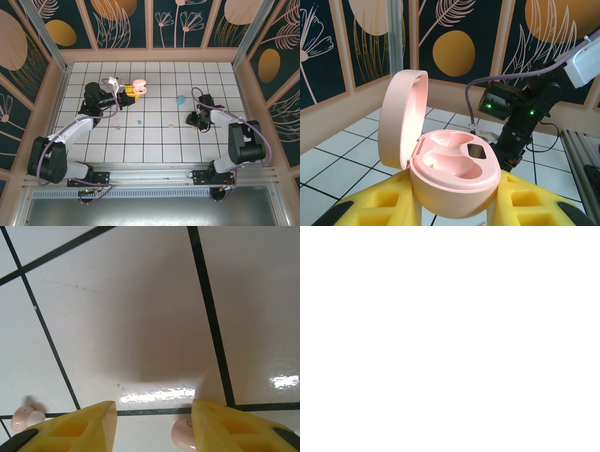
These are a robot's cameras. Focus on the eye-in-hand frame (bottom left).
How far to the left or right of where the gripper is pointing is the pink earbud near [182, 436]?
right: 1.6 cm

how far is the pink earbud near [182, 436] off the gripper line vertically in the hand cam
down: 1.7 cm

